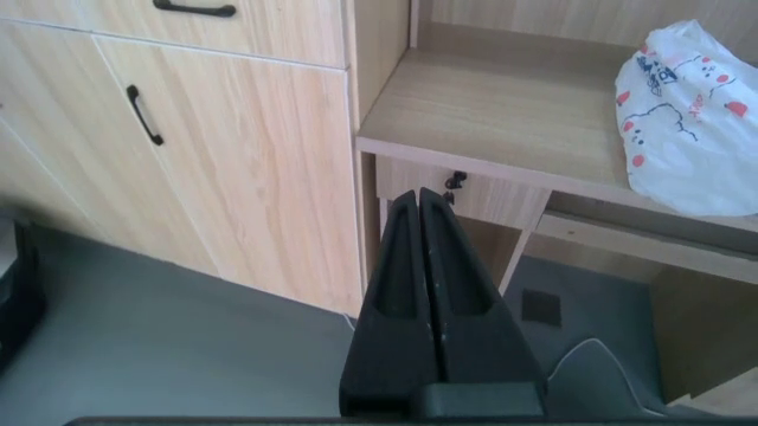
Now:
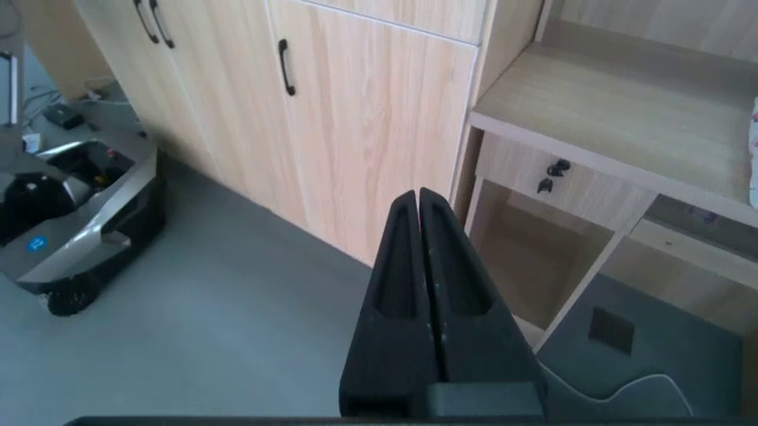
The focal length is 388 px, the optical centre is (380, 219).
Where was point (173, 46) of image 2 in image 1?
[3, 108]
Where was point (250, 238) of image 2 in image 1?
[156, 301]
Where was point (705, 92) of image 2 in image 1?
[574, 79]
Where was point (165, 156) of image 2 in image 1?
[32, 229]
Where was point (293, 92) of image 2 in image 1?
[160, 141]
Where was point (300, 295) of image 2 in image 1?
[224, 352]
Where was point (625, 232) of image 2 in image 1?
[532, 229]
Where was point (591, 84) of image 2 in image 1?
[472, 86]
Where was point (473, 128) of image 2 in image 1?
[363, 153]
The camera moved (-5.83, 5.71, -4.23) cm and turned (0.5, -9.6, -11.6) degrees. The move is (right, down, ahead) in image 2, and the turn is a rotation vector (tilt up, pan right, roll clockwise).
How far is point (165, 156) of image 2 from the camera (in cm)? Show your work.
In image 1: (32, 229)
Lens distortion: small
Without the rotation = (32, 229) rotated by (-0.5, 9.6, 11.6) degrees = (139, 175)
Disparity in x = 139 − 165 = -26 px
Pixels from centre = 139 − 380 = -241 px
Depth = (focal length × move right − pixels from centre × move ahead) ÷ disparity = (388 × (-5.83) − (-241) × (-4.23)) ÷ (-26) = (-2262.04 − 1019.43) ÷ (-26) = -3281.47 ÷ (-26) = 126.2 cm
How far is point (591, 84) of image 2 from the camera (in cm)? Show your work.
In image 1: (472, 86)
Lens distortion: small
Without the rotation = (472, 86) rotated by (-0.5, 9.6, 11.6) degrees = (570, 111)
Disparity in y = 111 − 84 = 27 px
Pixels from centre = 111 − 219 = -108 px
Depth = (focal length × move down − pixels from centre × move ahead) ÷ disparity = (388 × 5.71 − (-108) × (-4.23)) ÷ 27 = (2215.48 − 456.84) ÷ 27 = 1758.64 ÷ 27 = 65.1 cm
